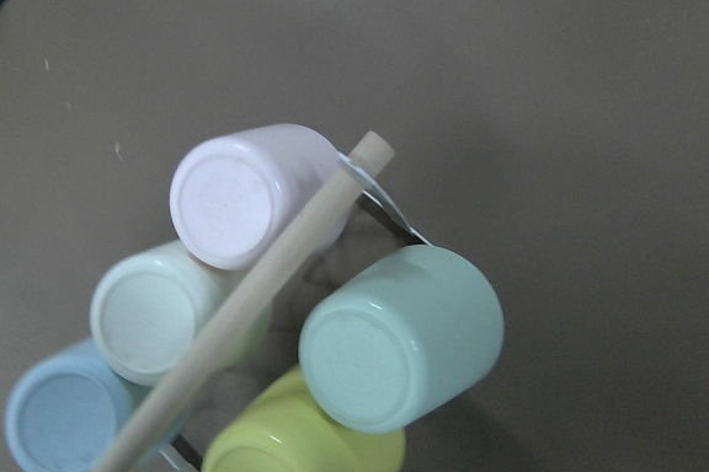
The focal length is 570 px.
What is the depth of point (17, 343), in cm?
45.0
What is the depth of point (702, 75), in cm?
35.2
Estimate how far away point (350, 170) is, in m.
0.215
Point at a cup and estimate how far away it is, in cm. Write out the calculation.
Pixel: (409, 334)
Opposite edges: (359, 272), (441, 404)
Size in the image = sqrt((441 - 359)^2 + (404 - 272)^2) = 155 px
Actual size: about 6.3 cm
Distance = focal length * actual size / size in the image = 570 * 6.3 / 155 = 23.2 cm
